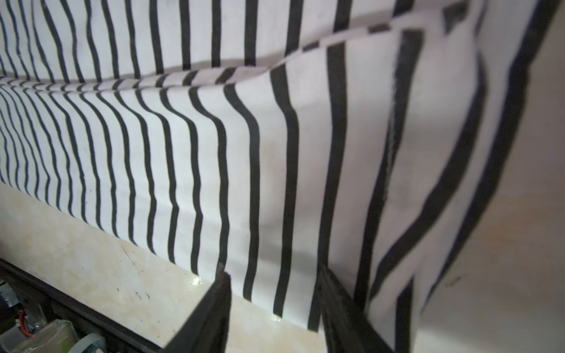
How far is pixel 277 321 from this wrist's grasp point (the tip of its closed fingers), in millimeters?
44

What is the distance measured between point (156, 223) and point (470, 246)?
167mm

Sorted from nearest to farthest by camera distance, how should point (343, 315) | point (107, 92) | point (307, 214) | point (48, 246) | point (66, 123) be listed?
point (343, 315)
point (307, 214)
point (107, 92)
point (66, 123)
point (48, 246)

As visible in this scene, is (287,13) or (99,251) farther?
(99,251)

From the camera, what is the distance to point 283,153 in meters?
0.087

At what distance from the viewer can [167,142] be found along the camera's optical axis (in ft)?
0.367

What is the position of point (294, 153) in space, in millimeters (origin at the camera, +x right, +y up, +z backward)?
(8, 6, -85)

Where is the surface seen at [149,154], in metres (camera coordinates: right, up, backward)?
(-0.076, 0.008, -0.120)

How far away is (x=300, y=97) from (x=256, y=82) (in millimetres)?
18

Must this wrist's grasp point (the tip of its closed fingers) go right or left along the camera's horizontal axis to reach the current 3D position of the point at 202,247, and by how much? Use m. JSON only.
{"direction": "left", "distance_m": 0.045}

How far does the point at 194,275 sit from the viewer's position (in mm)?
140

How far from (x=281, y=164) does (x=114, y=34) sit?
0.117m

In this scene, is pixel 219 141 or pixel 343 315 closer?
pixel 343 315

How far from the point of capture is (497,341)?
0.078m

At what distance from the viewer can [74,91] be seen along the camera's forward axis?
128mm

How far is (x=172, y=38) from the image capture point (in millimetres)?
97

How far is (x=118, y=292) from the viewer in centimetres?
19.1

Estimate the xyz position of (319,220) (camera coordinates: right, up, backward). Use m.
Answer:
(0.019, -0.022, -0.088)

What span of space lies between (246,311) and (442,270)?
11.1 centimetres

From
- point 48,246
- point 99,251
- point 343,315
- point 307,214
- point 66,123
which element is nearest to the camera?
point 343,315

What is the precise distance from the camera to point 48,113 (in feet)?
0.490

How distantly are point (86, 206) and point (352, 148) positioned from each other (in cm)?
21.6

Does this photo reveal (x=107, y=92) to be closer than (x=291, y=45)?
No

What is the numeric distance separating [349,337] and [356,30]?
0.091m

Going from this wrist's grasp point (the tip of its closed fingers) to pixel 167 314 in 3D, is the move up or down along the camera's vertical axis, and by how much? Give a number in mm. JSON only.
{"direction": "down", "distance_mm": 65}

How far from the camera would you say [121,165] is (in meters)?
0.134

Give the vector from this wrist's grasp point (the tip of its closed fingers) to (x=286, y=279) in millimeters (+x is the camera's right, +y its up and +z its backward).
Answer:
(7, -3, -8)
